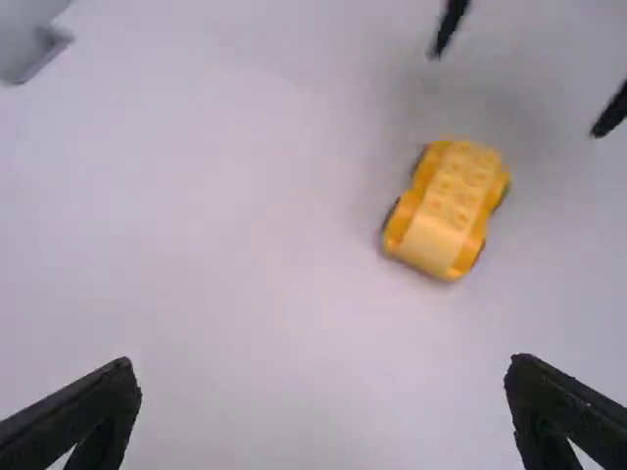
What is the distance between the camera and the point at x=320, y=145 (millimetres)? 287 millimetres
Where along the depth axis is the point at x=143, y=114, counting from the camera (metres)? 0.293 metres
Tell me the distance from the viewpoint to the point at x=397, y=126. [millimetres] 296 millimetres
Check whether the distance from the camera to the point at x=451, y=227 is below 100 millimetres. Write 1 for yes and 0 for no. 0
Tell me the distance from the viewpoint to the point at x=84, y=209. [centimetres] 25.8 centimetres
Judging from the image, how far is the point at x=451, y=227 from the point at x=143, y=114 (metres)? 0.242 metres
